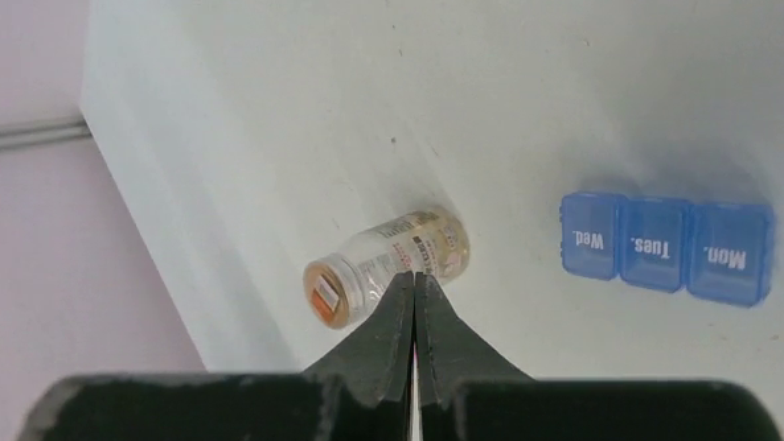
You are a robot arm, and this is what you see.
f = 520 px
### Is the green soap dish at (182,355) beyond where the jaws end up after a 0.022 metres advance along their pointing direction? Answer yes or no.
No green soap dish in view

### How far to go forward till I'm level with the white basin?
No white basin visible

